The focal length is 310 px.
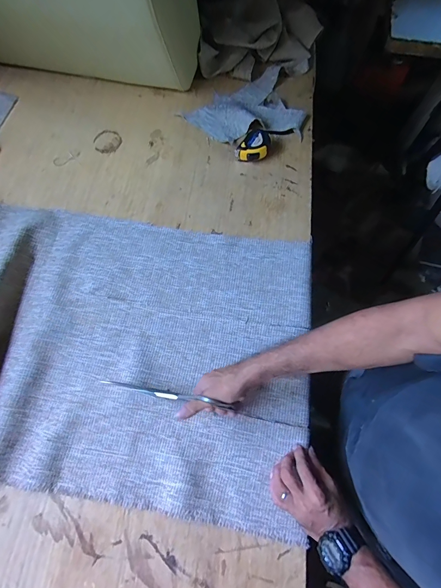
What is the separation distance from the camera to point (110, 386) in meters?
0.585

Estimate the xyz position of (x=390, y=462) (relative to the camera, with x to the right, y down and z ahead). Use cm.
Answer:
(20.7, 20.5, 37.5)

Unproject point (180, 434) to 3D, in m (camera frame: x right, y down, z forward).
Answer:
(-0.073, 0.256, 0.560)

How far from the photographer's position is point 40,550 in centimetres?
50.4

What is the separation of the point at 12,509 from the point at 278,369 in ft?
1.687

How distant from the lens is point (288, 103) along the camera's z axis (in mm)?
858

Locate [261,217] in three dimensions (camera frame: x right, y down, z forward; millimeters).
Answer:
(96, -180, 727)

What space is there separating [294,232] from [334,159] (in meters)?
1.101

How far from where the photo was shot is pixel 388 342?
0.391m

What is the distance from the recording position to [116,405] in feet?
1.880

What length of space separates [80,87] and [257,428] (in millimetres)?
1021

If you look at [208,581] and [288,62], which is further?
[288,62]

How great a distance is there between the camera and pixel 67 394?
0.587m

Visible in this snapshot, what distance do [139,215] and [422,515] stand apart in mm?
708

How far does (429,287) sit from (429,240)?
23.4 cm

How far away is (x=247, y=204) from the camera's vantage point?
29.20 inches

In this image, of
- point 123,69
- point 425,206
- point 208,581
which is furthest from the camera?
point 425,206

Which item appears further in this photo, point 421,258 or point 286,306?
point 421,258

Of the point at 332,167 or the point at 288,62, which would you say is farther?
the point at 332,167

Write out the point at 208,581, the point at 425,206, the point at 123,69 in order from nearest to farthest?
the point at 208,581, the point at 123,69, the point at 425,206

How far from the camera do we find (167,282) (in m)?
0.669

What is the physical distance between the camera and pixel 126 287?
26.22 inches

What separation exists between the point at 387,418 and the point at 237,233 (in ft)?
1.552
